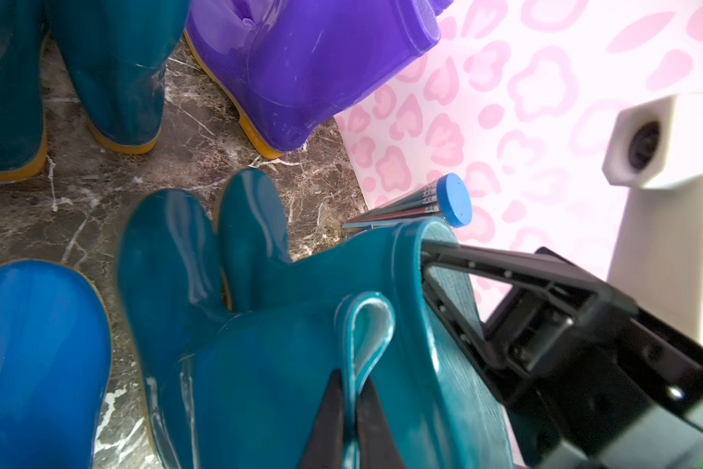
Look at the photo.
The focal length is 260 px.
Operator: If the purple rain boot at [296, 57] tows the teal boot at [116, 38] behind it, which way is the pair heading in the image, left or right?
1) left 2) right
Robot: 2)
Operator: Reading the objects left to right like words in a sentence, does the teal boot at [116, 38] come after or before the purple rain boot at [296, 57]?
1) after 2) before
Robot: 2)
